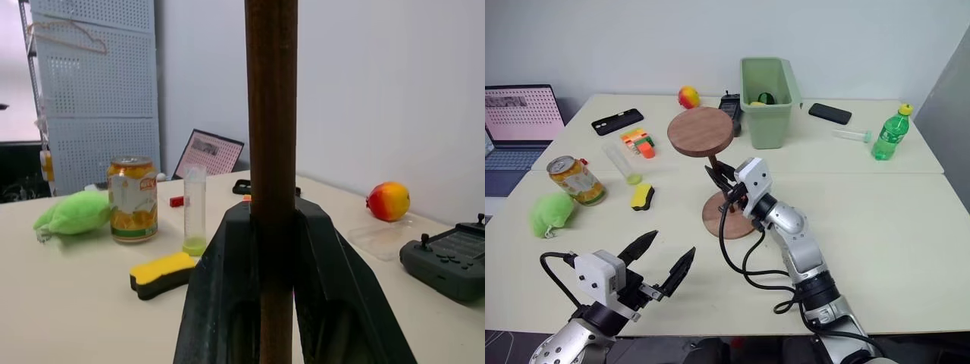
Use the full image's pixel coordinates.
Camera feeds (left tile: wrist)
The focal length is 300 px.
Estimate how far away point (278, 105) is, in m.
0.07
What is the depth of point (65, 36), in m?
1.12
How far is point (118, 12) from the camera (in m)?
1.19
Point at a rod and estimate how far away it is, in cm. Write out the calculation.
Pixel: (271, 113)
Opposite edges: (252, 182), (295, 182)
Size in pixels = 295 - 252 = 43 px
Physical size: about 1.1 cm
Depth = focal length * physical size / size in pixels = 300 * 1.1 / 43 = 7.7 cm
